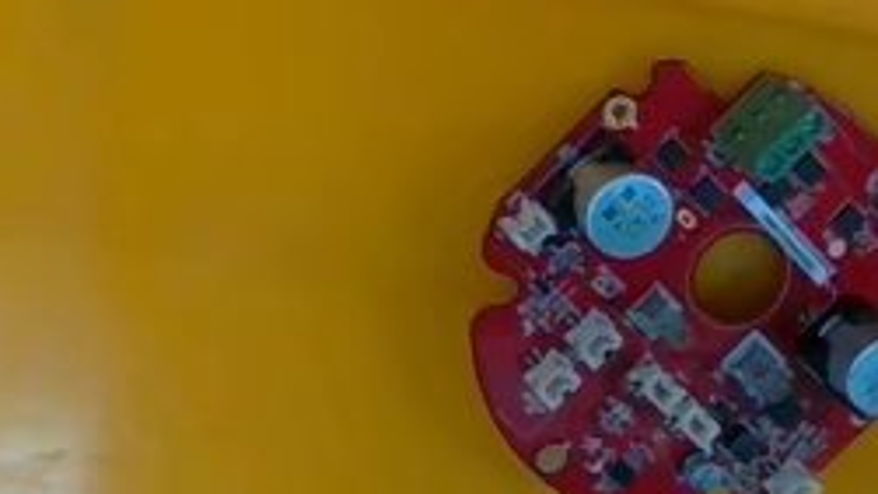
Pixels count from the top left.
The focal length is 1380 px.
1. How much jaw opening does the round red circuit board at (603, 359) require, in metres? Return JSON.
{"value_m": 0.091}
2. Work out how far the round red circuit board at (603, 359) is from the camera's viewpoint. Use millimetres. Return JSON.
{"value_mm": 260}
